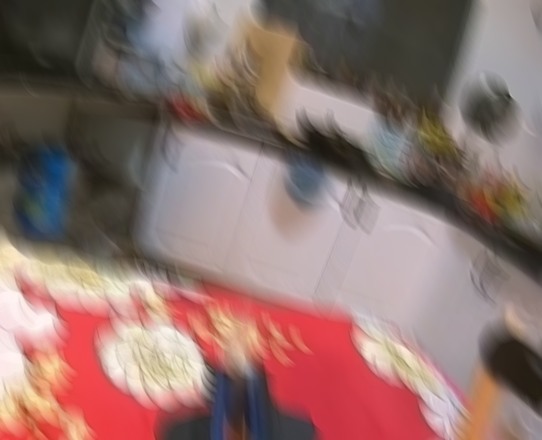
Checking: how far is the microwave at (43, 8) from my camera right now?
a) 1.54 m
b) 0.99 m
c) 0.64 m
c
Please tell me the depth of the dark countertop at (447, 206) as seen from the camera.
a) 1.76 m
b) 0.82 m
a
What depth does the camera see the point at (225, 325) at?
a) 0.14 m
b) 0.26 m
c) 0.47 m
c
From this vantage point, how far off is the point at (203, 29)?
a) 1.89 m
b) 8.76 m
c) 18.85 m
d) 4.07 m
a
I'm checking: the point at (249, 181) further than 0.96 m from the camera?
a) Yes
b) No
a
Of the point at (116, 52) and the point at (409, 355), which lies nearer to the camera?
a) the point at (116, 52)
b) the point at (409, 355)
b
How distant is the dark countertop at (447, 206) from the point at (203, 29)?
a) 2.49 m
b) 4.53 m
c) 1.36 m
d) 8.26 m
c
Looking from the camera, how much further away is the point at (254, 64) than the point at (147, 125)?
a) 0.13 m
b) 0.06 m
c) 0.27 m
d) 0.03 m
c
